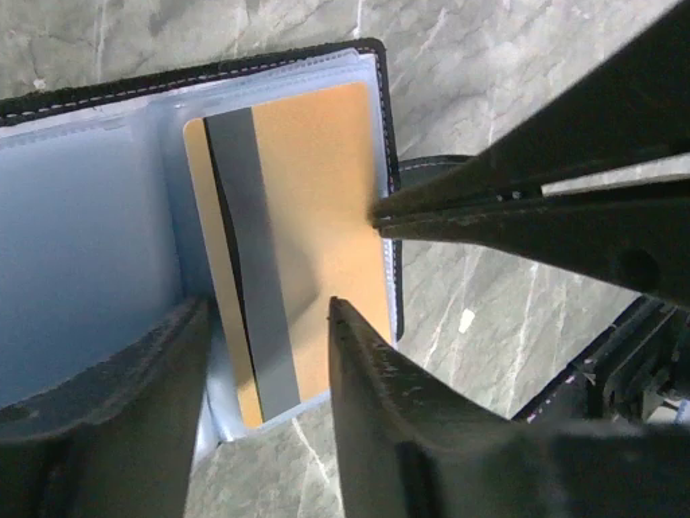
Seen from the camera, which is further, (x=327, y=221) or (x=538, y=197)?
(x=327, y=221)

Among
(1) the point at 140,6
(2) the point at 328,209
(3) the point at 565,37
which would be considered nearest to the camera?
(1) the point at 140,6

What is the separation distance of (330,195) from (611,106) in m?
0.07

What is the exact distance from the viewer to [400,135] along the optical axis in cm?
19.5

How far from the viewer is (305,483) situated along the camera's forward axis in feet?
0.67

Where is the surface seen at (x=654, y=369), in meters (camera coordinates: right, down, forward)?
(0.192, 0.068, 0.382)

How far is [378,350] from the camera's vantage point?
10.7cm

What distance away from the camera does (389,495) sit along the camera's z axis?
0.08 meters

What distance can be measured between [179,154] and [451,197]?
0.208 feet

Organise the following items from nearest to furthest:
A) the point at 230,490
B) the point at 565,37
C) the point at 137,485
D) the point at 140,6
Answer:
the point at 137,485 → the point at 140,6 → the point at 230,490 → the point at 565,37

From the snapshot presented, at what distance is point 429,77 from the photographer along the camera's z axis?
0.648 feet

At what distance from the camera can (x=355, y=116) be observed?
0.15 metres

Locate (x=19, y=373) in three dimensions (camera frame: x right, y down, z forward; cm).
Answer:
(-7.1, 2.5, 12.1)

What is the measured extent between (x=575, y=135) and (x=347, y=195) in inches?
2.60

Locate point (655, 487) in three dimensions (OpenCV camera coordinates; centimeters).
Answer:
(1.7, 1.2, 3.4)

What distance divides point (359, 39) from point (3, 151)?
105 mm

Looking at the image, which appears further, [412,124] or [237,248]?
[412,124]

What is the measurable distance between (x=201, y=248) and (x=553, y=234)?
0.08m

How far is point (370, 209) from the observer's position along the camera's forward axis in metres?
0.17

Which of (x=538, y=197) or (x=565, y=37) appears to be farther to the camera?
(x=565, y=37)

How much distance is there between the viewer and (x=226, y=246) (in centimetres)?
13.7

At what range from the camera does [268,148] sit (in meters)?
0.14

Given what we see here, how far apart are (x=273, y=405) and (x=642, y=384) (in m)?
0.29
